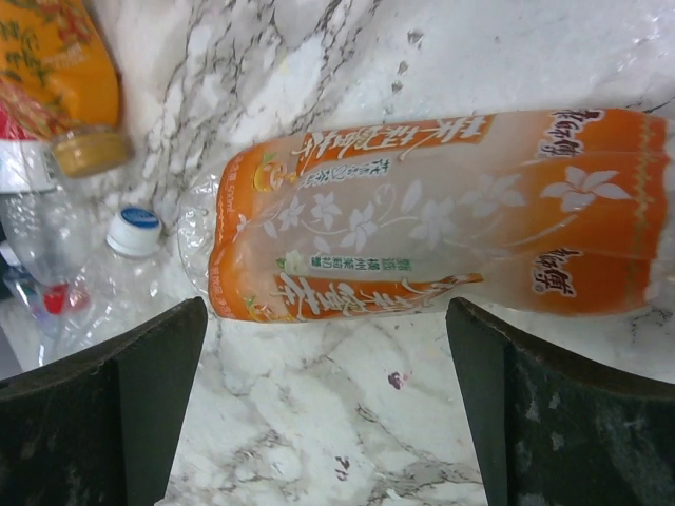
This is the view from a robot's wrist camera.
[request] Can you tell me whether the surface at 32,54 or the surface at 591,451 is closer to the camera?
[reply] The surface at 591,451
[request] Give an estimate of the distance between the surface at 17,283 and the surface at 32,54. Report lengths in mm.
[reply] Approximately 243mm
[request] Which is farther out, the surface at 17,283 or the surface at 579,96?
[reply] The surface at 17,283
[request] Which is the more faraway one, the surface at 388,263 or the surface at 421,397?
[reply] The surface at 421,397
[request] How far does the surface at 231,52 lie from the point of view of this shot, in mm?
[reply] Approximately 209mm
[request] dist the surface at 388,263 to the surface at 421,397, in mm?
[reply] Approximately 96mm
